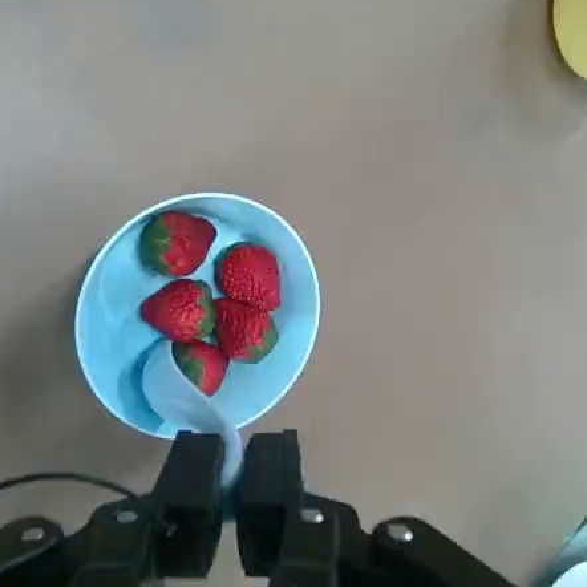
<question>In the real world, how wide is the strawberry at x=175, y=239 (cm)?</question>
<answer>3 centimetres</answer>
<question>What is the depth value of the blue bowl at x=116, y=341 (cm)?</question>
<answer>26 centimetres</answer>
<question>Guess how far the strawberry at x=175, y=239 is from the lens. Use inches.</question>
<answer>9 inches</answer>
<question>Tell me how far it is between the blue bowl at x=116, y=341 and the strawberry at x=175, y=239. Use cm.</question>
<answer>6 centimetres</answer>
